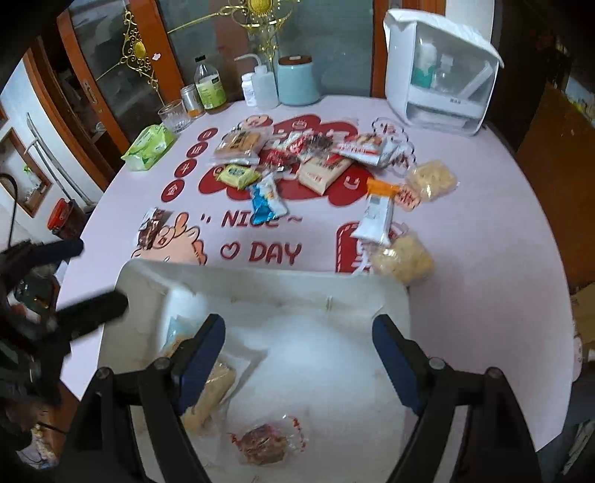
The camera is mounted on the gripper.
[request] Give me the depth of the brown snack bar @ (151, 229). [millimeters] Answer in a sentence.
[reply] From the viewpoint of this photo, the brown snack bar @ (151, 229) is 344 mm away.
[request] Does the light blue canister @ (298, 80) appear deeper in the image than the small red-brown snack packet @ (264, 444)? Reply YES or NO.
[reply] YES
[request] Depth to the green tissue pack @ (149, 147), please. [millimeters] Tell me briefly.
[reply] The depth of the green tissue pack @ (149, 147) is 456 mm.
[request] Is the camera more than 200 mm away from the blue pack @ (266, 199)? Reply YES or NO.
[reply] YES
[request] the depth at the surface at (298, 340) in millimeters? Answer in a sentence.
[reply] In camera coordinates, the surface at (298, 340) has a depth of 248 mm.
[request] What is the distance between the camera and the white plastic bin @ (260, 286) in millimeters? Tell me briefly.
[reply] The white plastic bin @ (260, 286) sits 228 mm from the camera.
[request] Give the 3D distance separating the brown snack bar @ (151, 229) and the small red-brown snack packet @ (264, 444). [millimeters] Answer in a sentence.
[reply] The actual distance between the brown snack bar @ (151, 229) and the small red-brown snack packet @ (264, 444) is close to 378 mm.
[request] Length of the straight line joining the blue pack @ (266, 199) and the light blue canister @ (298, 80) in millimeters? Answer in a sentence.
[reply] The straight-line distance between the blue pack @ (266, 199) and the light blue canister @ (298, 80) is 374 mm.
